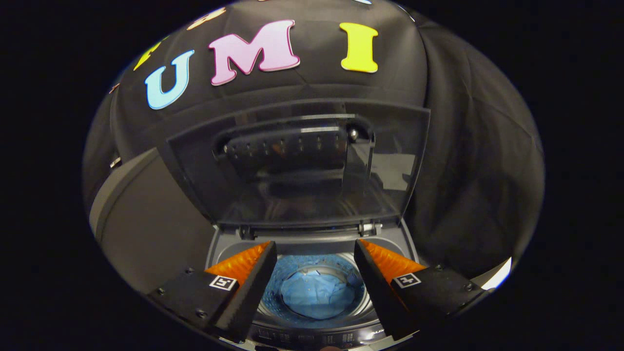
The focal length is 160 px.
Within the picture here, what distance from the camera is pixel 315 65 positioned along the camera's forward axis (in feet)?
1.601

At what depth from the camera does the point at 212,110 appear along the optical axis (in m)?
0.556

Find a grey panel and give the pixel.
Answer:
[146,229]

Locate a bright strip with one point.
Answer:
(497, 276)

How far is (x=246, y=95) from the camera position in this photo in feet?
1.787

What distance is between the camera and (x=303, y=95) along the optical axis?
22.93 inches

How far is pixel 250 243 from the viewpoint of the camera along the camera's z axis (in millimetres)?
266

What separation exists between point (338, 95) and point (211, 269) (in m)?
0.738

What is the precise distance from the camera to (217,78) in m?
0.451

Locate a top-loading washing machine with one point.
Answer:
[312,336]

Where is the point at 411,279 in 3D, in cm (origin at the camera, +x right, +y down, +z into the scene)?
(5.5, 6.4, 6.2)

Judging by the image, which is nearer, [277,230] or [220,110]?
[277,230]

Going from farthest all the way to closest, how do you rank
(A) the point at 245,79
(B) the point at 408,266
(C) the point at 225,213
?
(A) the point at 245,79 > (C) the point at 225,213 > (B) the point at 408,266

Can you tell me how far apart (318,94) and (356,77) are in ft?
0.641

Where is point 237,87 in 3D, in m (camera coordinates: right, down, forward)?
(-0.341, -0.464, 0.511)

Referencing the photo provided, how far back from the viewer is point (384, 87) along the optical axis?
566mm

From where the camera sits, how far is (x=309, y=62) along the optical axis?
1.553ft

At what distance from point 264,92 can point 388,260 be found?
728 mm

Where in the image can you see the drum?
[320, 273]

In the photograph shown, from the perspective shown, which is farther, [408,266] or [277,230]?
[277,230]

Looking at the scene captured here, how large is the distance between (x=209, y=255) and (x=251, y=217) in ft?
0.504
